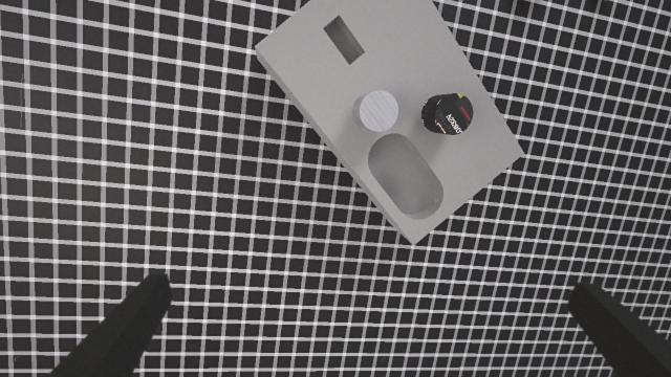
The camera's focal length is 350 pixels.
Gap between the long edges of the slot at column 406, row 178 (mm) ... 44 mm
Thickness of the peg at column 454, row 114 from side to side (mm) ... 32 mm
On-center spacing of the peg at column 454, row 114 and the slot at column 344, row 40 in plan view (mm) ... 100 mm
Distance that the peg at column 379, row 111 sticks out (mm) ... 24 mm
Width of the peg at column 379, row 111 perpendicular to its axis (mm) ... 31 mm
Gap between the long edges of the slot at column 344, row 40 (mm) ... 16 mm
